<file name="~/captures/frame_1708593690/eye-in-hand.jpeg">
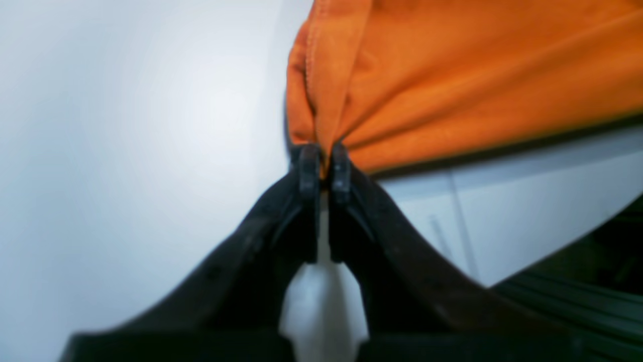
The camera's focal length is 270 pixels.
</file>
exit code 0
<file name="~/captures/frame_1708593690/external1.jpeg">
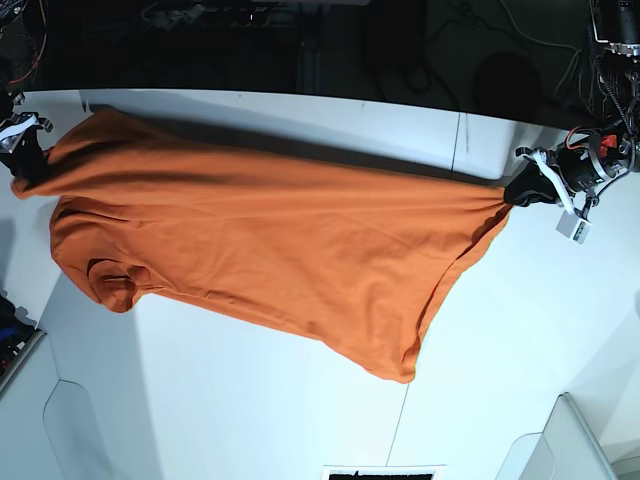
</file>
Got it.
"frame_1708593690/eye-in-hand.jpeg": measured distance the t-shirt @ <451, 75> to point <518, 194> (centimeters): 8.9
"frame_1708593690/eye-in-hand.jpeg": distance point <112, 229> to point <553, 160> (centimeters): 25.9
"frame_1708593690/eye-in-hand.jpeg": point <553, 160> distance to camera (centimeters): 18.4
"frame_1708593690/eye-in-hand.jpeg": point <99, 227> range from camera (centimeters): 11.7
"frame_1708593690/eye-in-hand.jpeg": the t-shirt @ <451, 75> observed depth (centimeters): 15.2
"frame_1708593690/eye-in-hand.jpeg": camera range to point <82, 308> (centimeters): 11.4
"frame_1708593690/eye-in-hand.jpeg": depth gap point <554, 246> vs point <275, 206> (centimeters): 9.9
